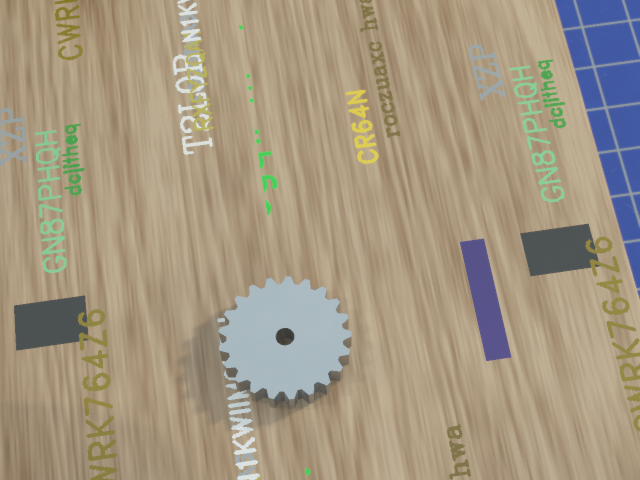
Checking: how far is point 219,350 from the gear at 291,361, in cm? Answer: about 3 centimeters
Checking: how far is point 334,339 from point 115,143, in cm? Answer: about 14 centimeters
Checking: how far is point 297,375 from point 274,284, in cm? Answer: about 4 centimeters
Checking: how far is point 266,246 from point 265,371, in cm? Answer: about 6 centimeters
What's the range from the camera to point 297,375, in cm? Answer: about 53 centimeters
How far is the gear at 291,361 from me, looking through this camera, in cm? Answer: about 53 centimeters
how far away is point 334,339 from the camera in this shot
Give it in cm. Answer: about 54 centimeters
how far away is point 265,371 from the camera in this shot
Give it in cm. Answer: about 53 centimeters
